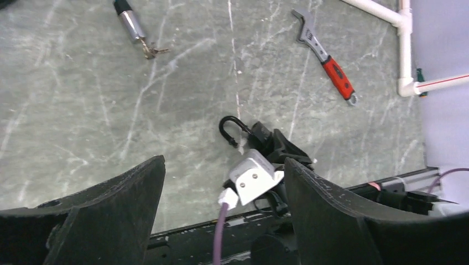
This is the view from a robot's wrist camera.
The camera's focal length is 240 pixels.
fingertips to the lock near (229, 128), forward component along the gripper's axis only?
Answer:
19.4 centimetres.
